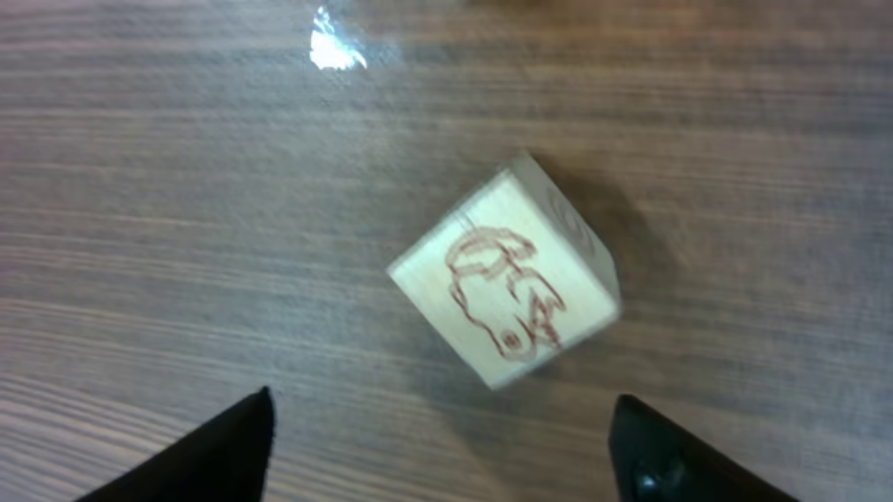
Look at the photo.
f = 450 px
Seen from my wrist camera, is the pale wooden cube above or below my line, and how far? [centimetres] Reply in plain English.
=> You need 3.5 cm up.
Is the pale wooden cube sitting left or right of the fingertips? Reply in plain English.
=> The answer is right.
So how far away from us is the pale wooden cube in this picture? [centimetres] Reply in plain English.
=> Maybe 7.7 cm.
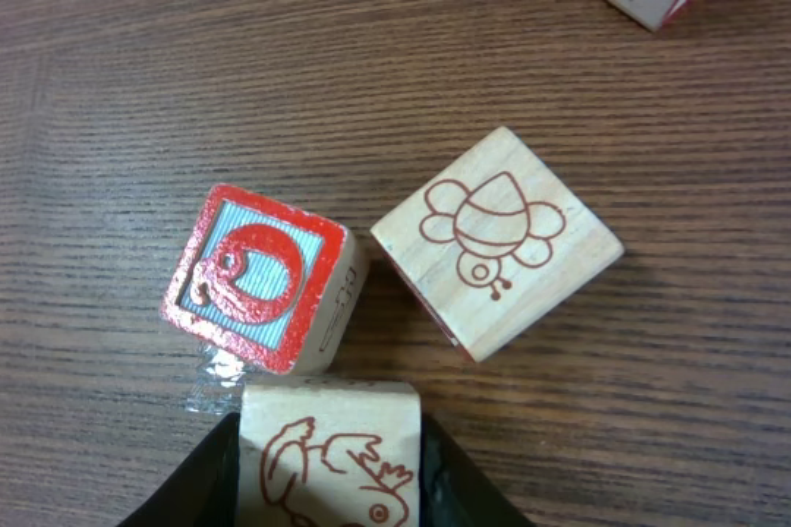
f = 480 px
Seen from my wrist camera, is the pale wooden cube located at (495,242) above or below my line, and how far? [centimetres] Reply in plain English.
=> You need 4.1 cm up.
Is the pale wooden cube located at (495,242) sitting left or right of the fingertips? Reply in plain English.
=> The answer is right.
So how far away from us is the pretzel block located at (273,264) in this picture? [centimetres] Reply in plain English.
=> Maybe 8.9 cm.
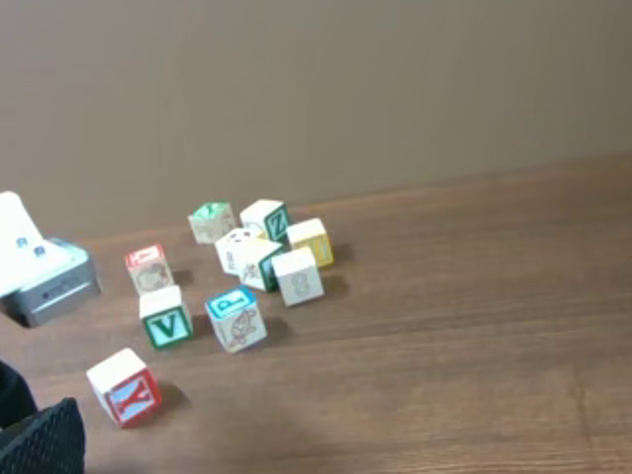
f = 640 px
Is the red-faced cube located at (119,376) sitting left or right of the fingertips? Reply in plain English.
=> The answer is left.
So how far away from us is the red-faced cube located at (119,376) in this picture? [centimetres] Reply in plain English.
=> Maybe 38.2 cm.
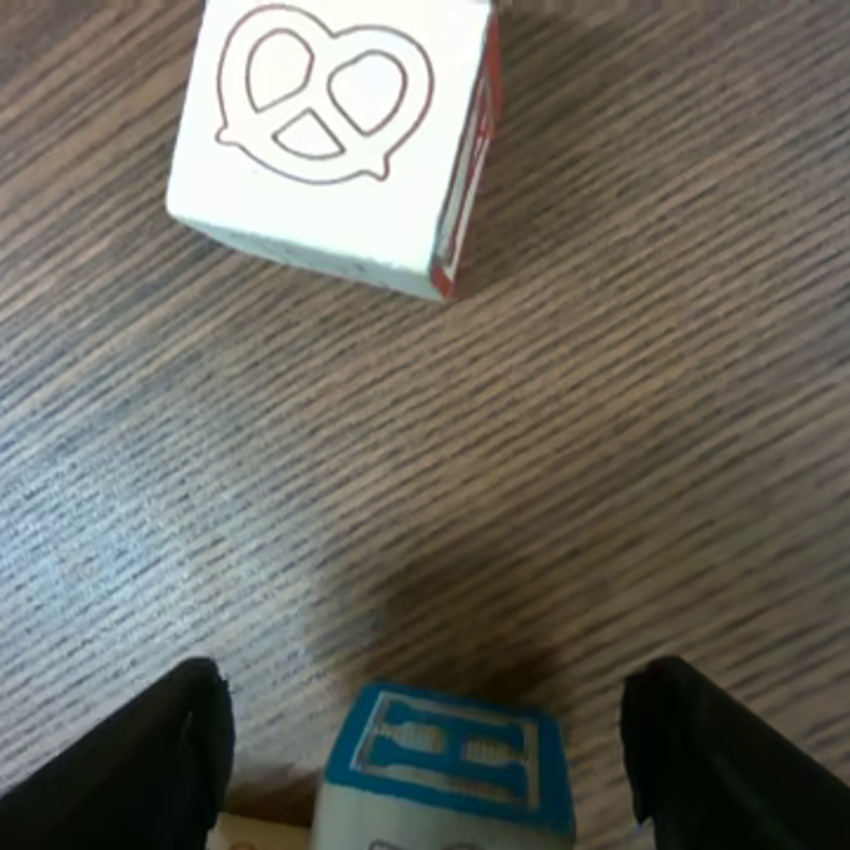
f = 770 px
So how far away from us is the pale pretzel-marked cube located at (338,114) in this picture? [centimetres] Reply in plain English.
=> Maybe 8.1 cm.
